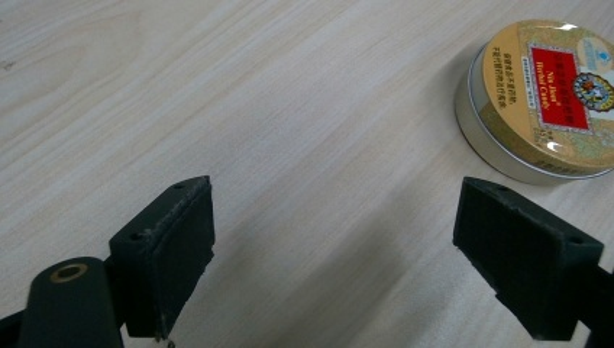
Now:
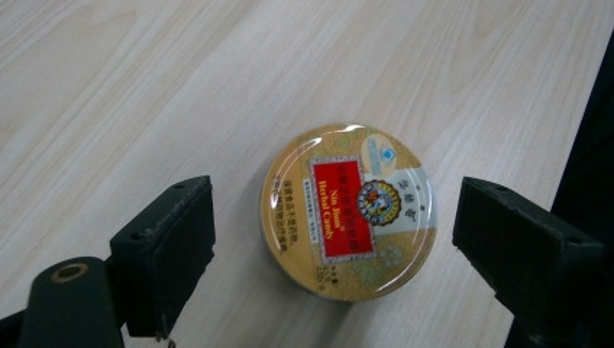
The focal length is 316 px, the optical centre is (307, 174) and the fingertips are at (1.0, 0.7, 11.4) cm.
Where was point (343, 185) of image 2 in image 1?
[559, 70]
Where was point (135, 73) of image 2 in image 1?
out of view
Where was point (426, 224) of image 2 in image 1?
out of view
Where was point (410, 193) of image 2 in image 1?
out of view
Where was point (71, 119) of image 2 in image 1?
out of view
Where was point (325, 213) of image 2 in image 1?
[541, 88]
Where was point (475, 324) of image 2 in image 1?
out of view
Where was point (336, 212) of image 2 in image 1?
[552, 89]
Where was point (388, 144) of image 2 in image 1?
[604, 48]
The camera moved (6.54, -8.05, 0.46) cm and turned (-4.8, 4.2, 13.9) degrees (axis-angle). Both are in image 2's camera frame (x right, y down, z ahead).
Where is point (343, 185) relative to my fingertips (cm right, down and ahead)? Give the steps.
In image 1: (559, 70)
Lens distortion: small
Corrected for the turn = (559, 70) rotated by (4.8, -4.2, -13.9) degrees = (498, -9)
Shift in y = -9 - 185 = -194 px
Pixels from centre = -9 - 174 = -183 px
Depth = (focal length · move down - pixels from centre · move ahead) / shift = (316 · (-8.05) - (-183) · 0.46) / (-194) = (-2543.8 - (-84.18)) / (-194) = -2459.62 / (-194) = 12.7 cm
Right of the camera = (x - centre x) · depth / focal length = (343 - 307) · 12.7 / 316 = 1.4 cm
Down from the camera = (y - centre y) · depth / focal length = (185 - 174) · 12.7 / 316 = 0.4 cm
Offset = (right, down, depth) - fingertips = (1.4, 0.4, 12.7) - (1.0, 0.7, 11.4) = (0.4, -0.3, 1.3) cm
If I closed now, would that point be between the fingertips? maybe
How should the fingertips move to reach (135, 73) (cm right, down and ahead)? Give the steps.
In image 1: out of view, so can't triangulate
Depth ≈ 15.8 cm
Right of the camera = (x - centre x) · depth / focal length = (135 - 307) · 15.8 / 316 = -8.6 cm
Down from the camera = (y - centre y) · depth / focal length = (73 - 174) · 15.8 / 316 = -5.1 cm
Offset = (right, down, depth) - fingertips = (-8.6, -5.1, 15.8) - (1.0, 0.7, 11.4) = (-9.6, -5.8, 4.4) cm
If I closed now, would that point be between the fingertips? no
